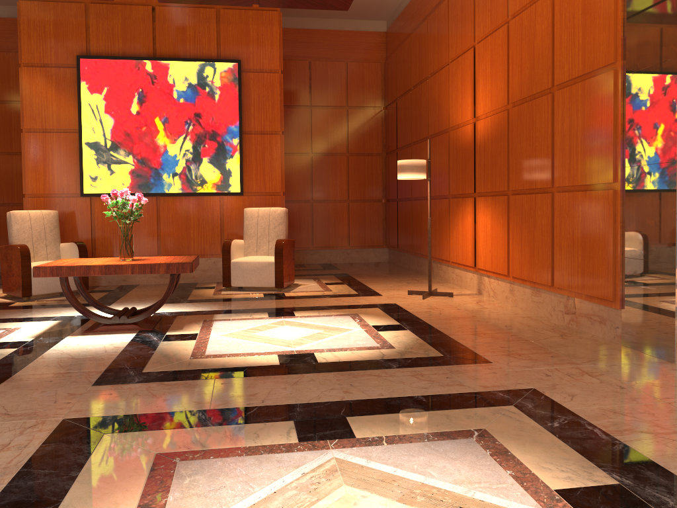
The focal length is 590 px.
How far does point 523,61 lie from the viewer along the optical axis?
16.9ft

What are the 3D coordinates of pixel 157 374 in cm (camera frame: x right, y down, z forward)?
(-104, 83, 338)

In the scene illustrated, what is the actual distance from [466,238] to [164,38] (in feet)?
14.8

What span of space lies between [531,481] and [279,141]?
20.4 feet

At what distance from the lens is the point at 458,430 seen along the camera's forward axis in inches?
97.5

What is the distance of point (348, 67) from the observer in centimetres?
1002

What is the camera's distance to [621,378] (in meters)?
3.19

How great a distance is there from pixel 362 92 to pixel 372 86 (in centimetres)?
20

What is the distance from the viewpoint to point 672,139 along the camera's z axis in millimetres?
3439

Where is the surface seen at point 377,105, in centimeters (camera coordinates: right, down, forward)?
(67, -216, 1012)

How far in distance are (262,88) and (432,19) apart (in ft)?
7.77

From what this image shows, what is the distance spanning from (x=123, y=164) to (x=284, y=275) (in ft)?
8.36

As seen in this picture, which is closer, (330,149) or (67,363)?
(67,363)

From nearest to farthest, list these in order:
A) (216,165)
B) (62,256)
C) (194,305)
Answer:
1. (194,305)
2. (62,256)
3. (216,165)

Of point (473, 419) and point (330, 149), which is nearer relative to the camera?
point (473, 419)

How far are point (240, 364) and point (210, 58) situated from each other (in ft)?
16.7

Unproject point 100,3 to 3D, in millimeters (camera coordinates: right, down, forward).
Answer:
(-2966, -2831, 7312)

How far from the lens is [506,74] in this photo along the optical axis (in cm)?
549

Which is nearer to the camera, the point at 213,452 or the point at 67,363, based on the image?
the point at 213,452

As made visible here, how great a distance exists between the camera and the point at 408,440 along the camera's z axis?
2.37 m

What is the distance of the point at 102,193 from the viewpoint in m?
7.31

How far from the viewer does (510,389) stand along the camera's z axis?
3.01m

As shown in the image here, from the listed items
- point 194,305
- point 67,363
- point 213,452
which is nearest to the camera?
point 213,452
